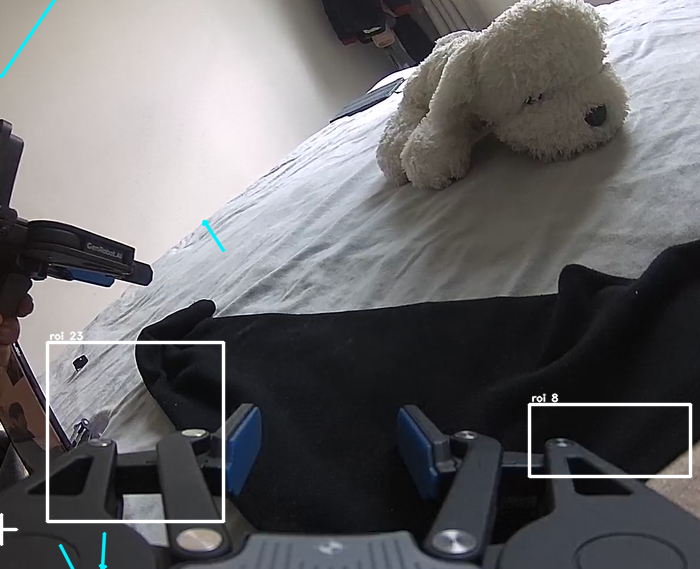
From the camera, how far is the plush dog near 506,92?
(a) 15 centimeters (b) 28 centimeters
b
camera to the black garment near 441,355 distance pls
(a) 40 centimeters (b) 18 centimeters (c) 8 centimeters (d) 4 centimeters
b
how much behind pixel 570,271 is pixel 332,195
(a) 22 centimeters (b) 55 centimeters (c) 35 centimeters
c
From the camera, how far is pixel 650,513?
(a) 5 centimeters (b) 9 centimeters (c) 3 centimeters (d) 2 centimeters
a
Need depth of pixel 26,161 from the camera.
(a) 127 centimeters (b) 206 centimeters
a
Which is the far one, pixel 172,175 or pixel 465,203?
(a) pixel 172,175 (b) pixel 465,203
a
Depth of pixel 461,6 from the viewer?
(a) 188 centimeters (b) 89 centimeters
a
